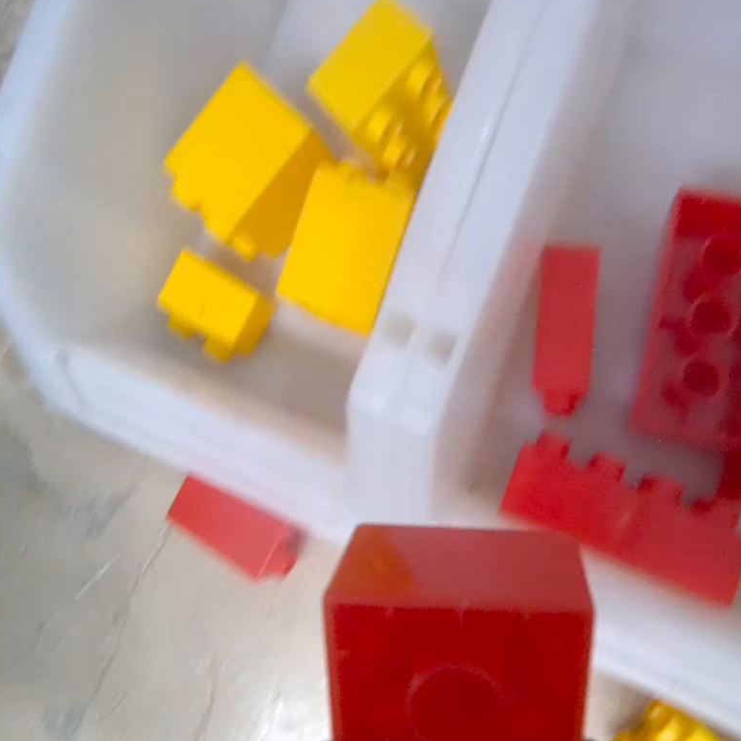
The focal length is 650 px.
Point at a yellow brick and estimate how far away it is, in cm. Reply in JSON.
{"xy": [245, 160], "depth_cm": 19.9}
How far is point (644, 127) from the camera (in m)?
0.207
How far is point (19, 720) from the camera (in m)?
0.238
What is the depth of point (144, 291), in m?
0.221
